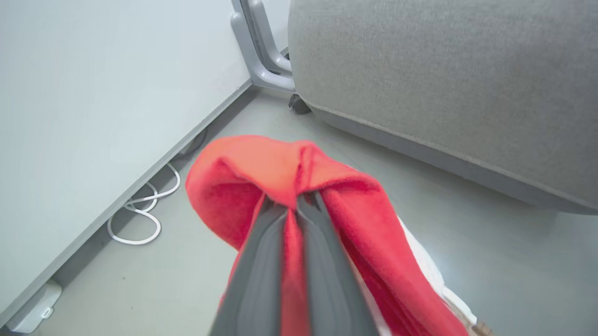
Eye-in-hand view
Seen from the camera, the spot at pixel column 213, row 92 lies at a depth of 57cm.
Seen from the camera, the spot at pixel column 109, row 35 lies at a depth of 36cm.
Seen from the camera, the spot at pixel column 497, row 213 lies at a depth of 38cm.
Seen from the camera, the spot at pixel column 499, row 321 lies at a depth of 30cm.
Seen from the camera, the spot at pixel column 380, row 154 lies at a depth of 51cm.
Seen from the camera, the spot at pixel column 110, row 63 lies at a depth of 38cm.
